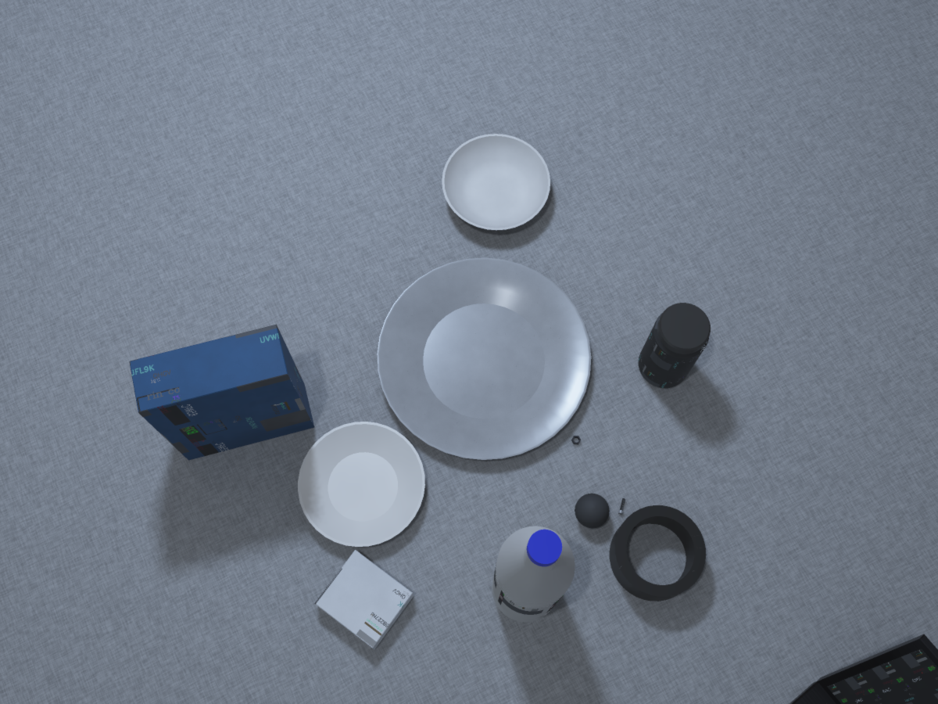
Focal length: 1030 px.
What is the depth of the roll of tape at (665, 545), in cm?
115.9
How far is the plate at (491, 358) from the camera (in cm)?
124.8
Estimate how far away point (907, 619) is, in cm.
117.2
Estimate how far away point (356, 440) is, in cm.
122.6
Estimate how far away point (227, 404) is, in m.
1.085
